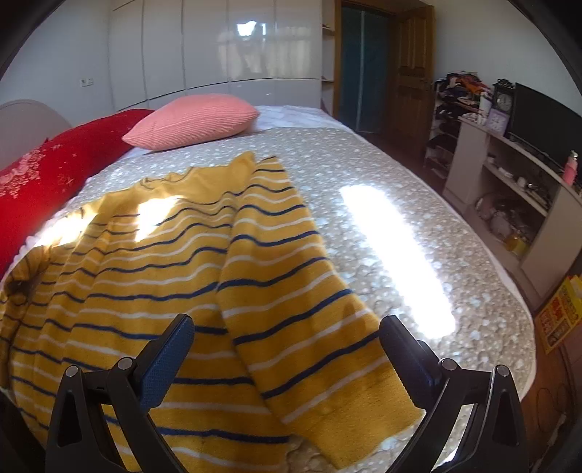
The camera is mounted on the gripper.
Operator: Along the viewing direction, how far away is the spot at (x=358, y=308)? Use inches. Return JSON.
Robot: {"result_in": 6.3}
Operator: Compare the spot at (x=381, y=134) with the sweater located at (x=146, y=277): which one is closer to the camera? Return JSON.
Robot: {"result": "sweater located at (x=146, y=277)"}
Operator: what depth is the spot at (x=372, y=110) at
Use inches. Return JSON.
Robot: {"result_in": 102.5}
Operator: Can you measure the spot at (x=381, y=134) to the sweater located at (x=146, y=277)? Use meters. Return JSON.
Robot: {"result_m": 3.382}
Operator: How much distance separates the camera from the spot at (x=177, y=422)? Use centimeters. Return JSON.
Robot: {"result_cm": 9.6}
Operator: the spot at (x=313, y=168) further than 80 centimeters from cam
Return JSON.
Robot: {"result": false}
